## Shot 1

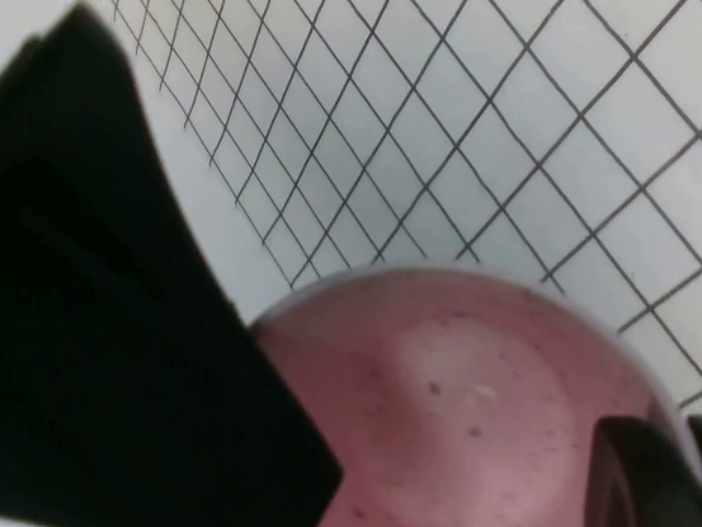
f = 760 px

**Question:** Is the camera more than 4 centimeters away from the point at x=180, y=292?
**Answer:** yes

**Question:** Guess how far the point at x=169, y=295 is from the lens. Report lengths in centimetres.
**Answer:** around 9.2 centimeters

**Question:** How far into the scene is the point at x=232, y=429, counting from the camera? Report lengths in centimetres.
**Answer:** around 10.1 centimeters

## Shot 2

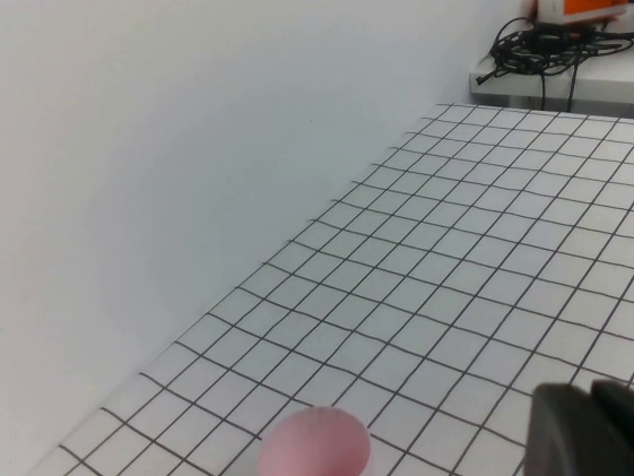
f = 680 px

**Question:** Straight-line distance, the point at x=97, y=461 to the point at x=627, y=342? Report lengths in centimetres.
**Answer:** around 46.5 centimeters

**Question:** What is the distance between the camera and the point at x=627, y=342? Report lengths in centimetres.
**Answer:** around 58.2 centimeters

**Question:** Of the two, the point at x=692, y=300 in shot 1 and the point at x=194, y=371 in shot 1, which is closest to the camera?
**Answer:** the point at x=194, y=371 in shot 1

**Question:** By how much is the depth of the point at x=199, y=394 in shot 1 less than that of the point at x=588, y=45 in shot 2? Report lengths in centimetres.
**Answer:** 97.3 centimeters

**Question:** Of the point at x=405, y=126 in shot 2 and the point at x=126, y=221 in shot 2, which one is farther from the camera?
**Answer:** the point at x=405, y=126 in shot 2

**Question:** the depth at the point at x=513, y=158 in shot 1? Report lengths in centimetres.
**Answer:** around 47.7 centimeters

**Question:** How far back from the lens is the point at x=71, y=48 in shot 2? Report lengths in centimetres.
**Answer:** around 52.8 centimeters

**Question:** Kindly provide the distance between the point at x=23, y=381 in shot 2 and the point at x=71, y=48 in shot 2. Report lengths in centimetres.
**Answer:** around 26.4 centimeters

